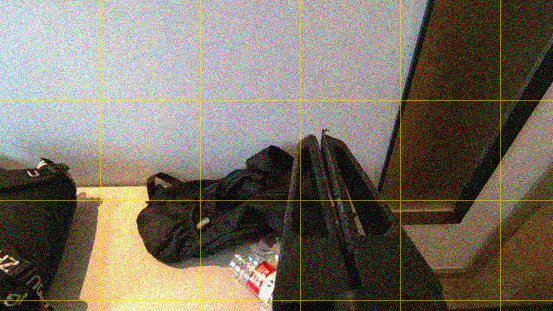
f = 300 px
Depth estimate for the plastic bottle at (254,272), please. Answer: 58.7 centimetres
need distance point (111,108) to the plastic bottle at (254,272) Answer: 47.4 centimetres
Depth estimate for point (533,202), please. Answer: 86.2 centimetres
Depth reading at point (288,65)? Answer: 57.1 centimetres
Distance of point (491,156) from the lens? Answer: 73.3 centimetres
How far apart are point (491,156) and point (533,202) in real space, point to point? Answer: 29.0 centimetres
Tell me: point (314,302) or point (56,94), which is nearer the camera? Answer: point (314,302)
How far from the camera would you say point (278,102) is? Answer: 63.7 centimetres
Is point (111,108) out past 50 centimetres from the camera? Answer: yes
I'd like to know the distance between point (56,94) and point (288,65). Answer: 50.2 centimetres
